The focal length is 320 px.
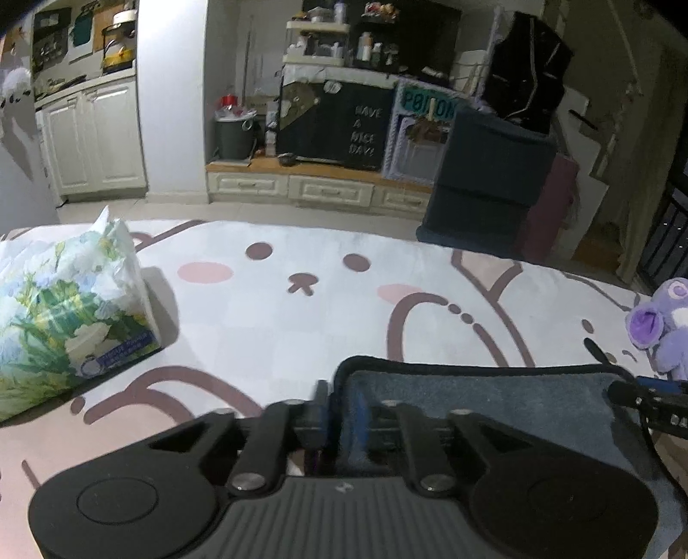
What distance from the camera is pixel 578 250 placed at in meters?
1.936

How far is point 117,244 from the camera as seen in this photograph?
158 millimetres

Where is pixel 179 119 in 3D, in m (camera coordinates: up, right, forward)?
(1.084, -0.920, 1.384)

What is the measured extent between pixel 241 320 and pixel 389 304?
0.115m

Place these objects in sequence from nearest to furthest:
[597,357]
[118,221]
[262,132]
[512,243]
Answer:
[118,221], [597,357], [512,243], [262,132]

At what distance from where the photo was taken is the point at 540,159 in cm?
78.3

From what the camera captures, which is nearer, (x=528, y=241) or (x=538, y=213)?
(x=538, y=213)

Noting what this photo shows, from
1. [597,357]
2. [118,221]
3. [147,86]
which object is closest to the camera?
[118,221]

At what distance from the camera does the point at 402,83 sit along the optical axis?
131.8 cm

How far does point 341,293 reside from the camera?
0.255 m

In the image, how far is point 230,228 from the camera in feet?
0.981

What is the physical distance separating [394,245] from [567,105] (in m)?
1.884

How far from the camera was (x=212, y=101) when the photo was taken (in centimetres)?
141.6

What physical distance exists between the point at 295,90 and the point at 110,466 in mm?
1842

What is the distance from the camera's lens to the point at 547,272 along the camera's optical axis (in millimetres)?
333

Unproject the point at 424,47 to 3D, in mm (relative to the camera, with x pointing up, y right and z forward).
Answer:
(1618, 495, 1415)

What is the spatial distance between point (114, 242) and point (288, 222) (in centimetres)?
160.7

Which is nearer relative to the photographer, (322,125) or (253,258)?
(253,258)

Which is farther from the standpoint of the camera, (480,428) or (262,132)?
(262,132)

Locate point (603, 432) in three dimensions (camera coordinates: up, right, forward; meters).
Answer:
(-0.092, 0.200, 0.173)

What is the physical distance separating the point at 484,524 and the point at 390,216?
1.934m

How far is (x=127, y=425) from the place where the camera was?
152 mm

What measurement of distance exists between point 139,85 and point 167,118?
29.9cm
